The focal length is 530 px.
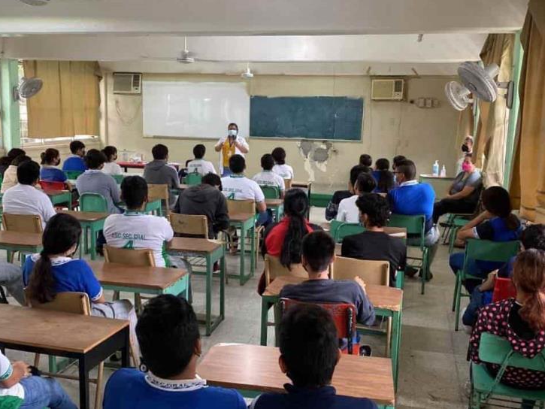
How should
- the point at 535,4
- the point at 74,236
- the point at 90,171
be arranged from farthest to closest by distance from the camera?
the point at 90,171, the point at 535,4, the point at 74,236

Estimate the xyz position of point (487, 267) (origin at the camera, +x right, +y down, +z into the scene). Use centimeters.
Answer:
(153, 45, 374)

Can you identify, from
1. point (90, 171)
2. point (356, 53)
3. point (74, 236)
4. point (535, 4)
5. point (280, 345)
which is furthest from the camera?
point (356, 53)

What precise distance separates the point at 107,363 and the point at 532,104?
392 cm

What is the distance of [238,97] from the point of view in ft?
35.1

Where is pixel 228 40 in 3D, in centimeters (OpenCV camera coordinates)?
(-72, -267, 858)

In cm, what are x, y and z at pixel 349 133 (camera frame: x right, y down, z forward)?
(149, -138, 1022)

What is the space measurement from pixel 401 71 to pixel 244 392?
8853 millimetres

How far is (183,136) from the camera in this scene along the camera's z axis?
11159mm

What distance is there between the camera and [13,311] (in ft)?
7.75

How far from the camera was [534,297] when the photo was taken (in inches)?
85.1

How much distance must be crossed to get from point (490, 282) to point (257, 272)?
8.81 ft

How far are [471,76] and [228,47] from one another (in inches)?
185

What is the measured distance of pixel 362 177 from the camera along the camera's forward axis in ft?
14.4

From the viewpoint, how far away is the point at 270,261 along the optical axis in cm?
324

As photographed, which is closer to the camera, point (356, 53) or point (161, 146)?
point (161, 146)

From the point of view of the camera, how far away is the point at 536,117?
448 cm

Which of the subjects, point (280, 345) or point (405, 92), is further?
point (405, 92)

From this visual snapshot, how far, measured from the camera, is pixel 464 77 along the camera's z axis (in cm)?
505

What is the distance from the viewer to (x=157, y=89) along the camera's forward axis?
36.5ft

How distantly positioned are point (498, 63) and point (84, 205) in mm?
4983

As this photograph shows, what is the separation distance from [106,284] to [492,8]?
4587 mm

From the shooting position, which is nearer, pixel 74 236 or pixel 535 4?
pixel 74 236
